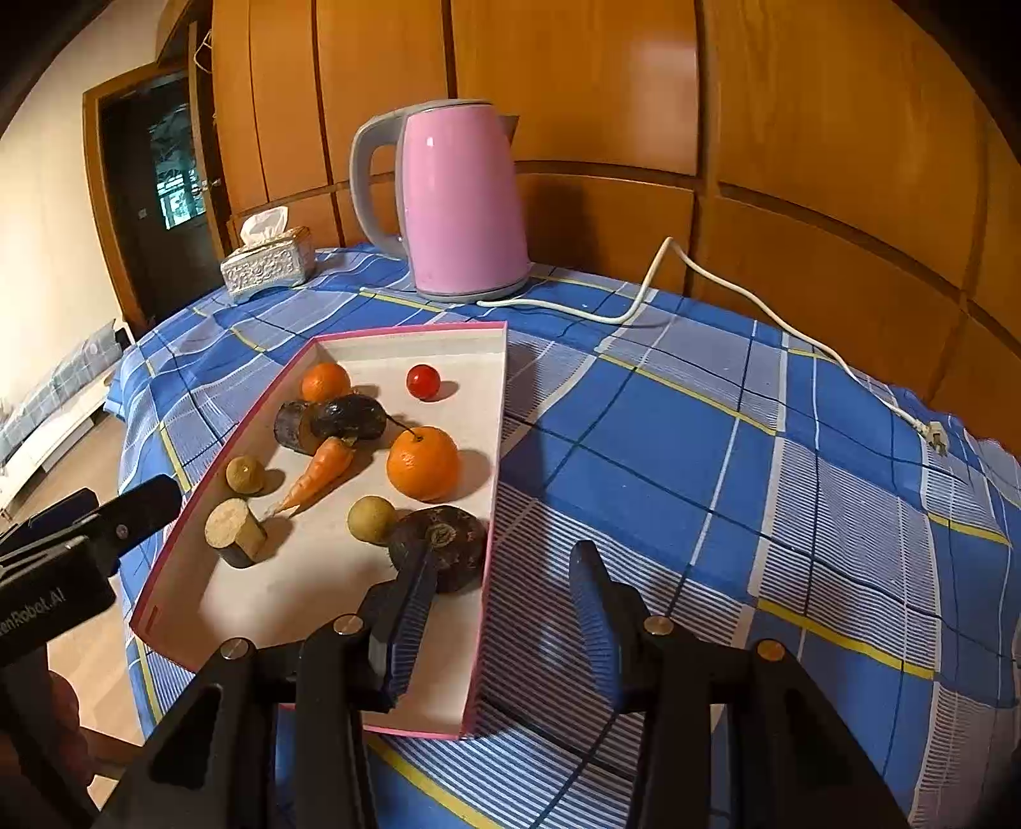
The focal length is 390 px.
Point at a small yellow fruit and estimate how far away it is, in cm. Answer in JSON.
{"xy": [370, 516], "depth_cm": 18.4}
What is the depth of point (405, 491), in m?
0.205
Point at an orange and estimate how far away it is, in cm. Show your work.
Position in the image: (423, 464)
Edges: (422, 426), (422, 500)
Apparent size = 500 − 426 = 74 px
Real size ≈ 3.9 cm
Distance from the camera = focal length × real size / apparent size = 390 × 3.9 / 74 = 20.6 cm
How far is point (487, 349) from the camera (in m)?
0.320
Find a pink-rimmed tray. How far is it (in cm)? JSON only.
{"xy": [313, 574], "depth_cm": 18.0}
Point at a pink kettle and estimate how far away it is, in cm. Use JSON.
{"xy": [462, 245], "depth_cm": 38.2}
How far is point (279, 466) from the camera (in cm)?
24.3
